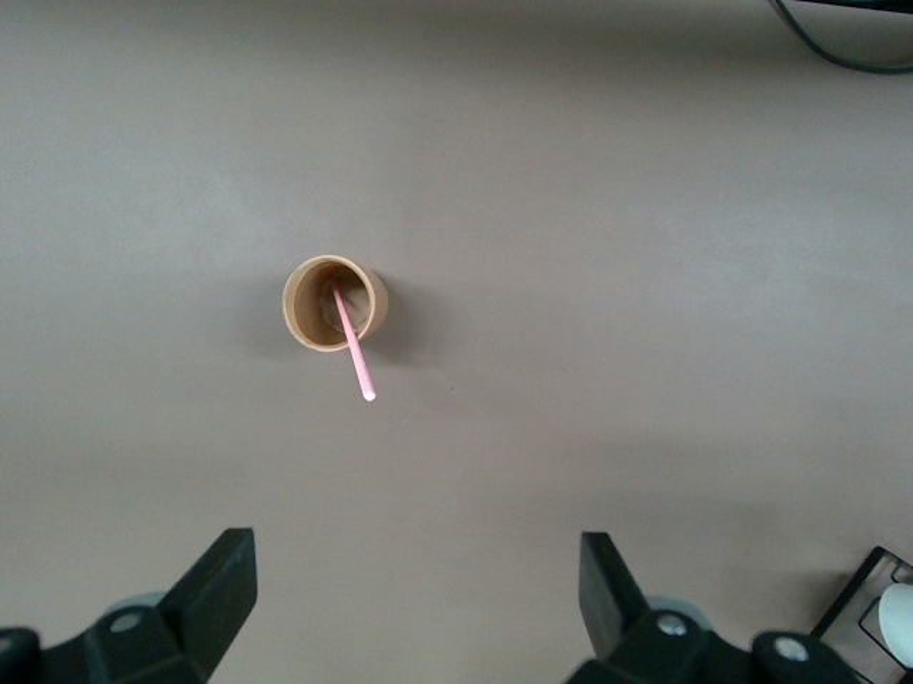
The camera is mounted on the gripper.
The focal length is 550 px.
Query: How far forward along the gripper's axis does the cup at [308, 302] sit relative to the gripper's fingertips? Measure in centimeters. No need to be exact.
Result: 38 cm along the approach axis.
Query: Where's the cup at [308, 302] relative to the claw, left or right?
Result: Left, judging by the image.
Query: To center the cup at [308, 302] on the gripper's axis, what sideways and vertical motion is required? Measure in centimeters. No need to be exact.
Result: It's 13 cm to the left and 6 cm up in the gripper's frame.
